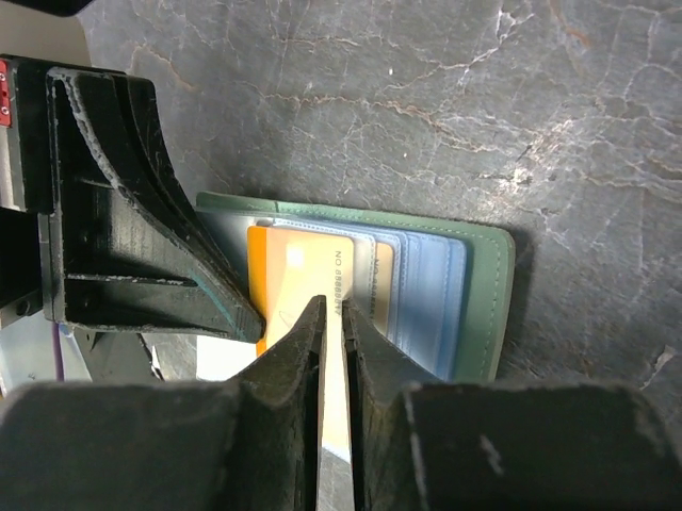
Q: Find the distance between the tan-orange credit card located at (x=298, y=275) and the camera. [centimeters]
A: approx. 16.6cm
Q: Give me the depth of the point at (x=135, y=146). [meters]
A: approx. 0.169m
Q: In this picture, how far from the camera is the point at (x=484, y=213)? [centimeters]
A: approx. 12.7cm
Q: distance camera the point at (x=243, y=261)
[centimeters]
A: approx. 19.0cm
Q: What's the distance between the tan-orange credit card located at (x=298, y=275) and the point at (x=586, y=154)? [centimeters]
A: approx. 10.5cm
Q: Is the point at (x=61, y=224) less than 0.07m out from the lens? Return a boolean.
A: false
